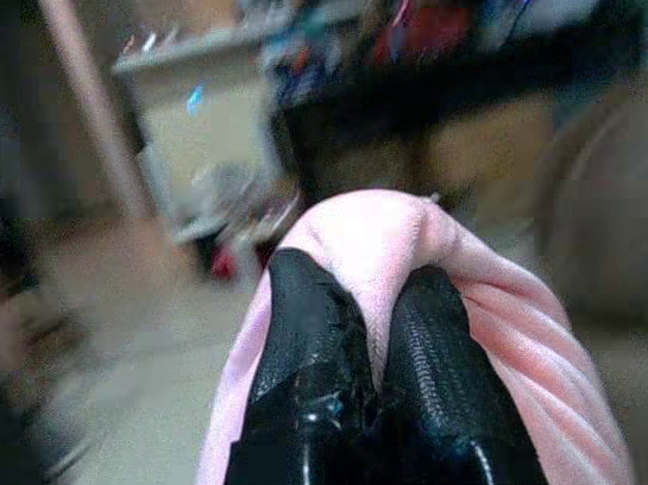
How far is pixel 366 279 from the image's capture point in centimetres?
7.4

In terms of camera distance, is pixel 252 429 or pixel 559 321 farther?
pixel 559 321

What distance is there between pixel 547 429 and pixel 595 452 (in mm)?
15

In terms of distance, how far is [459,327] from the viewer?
7.0 centimetres

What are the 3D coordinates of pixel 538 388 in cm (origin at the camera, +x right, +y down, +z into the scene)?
(4.4, 3.0, 10.0)

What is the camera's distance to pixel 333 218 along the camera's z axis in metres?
0.102

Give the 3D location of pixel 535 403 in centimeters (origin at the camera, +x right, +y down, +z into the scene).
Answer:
(4.2, 3.2, 9.6)

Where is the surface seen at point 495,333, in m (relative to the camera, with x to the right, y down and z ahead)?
(0.037, 0.020, 0.105)

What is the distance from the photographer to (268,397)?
0.061 meters

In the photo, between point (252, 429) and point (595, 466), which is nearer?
point (252, 429)

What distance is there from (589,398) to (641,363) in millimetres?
478

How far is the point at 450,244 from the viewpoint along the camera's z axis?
9.4cm

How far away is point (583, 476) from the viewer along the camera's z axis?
0.096 meters

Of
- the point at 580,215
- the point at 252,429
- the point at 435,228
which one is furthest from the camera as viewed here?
the point at 580,215

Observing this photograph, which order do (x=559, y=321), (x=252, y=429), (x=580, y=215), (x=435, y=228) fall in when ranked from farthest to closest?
(x=580, y=215) > (x=559, y=321) > (x=435, y=228) > (x=252, y=429)

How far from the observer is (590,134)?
1.713 feet

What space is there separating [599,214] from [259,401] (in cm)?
53.8

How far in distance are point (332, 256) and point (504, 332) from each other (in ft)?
0.156

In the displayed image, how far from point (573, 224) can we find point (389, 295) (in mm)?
517

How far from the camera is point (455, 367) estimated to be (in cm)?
6.2

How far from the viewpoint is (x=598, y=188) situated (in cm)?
50.6

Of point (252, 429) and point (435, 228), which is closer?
point (252, 429)

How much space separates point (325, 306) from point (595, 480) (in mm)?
72
